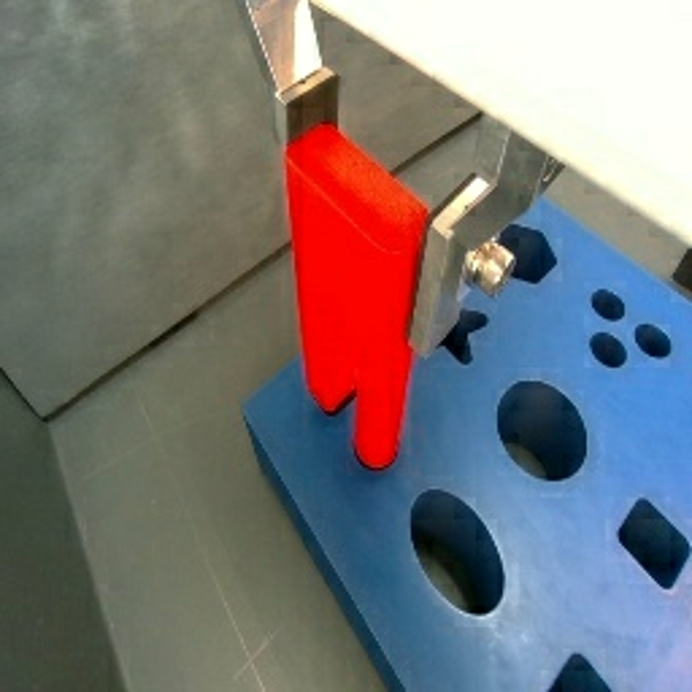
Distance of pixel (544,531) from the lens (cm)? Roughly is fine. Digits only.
18
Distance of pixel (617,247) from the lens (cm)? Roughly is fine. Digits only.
34
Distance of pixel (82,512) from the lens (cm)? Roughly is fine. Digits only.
25
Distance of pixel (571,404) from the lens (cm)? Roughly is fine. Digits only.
21
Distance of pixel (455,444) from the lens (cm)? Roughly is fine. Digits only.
21
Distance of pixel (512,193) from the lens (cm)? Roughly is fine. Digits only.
10
